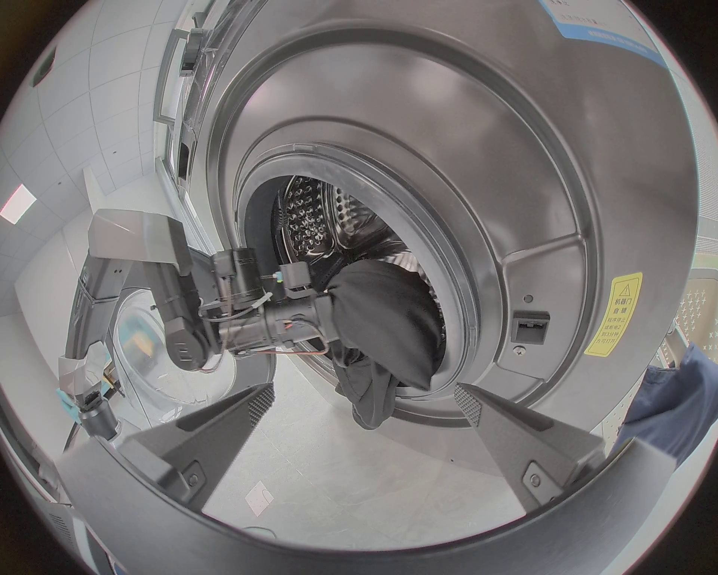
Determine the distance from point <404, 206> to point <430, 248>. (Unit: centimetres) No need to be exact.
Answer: roughly 3 centimetres
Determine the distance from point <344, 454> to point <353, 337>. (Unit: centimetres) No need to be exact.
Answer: roughly 49 centimetres
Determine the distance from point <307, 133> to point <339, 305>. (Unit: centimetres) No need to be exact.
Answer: roughly 15 centimetres
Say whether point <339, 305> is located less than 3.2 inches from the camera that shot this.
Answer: no
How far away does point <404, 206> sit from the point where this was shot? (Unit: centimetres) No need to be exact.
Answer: It's 10 centimetres away.
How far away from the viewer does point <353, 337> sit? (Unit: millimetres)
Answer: 187 millimetres from the camera.
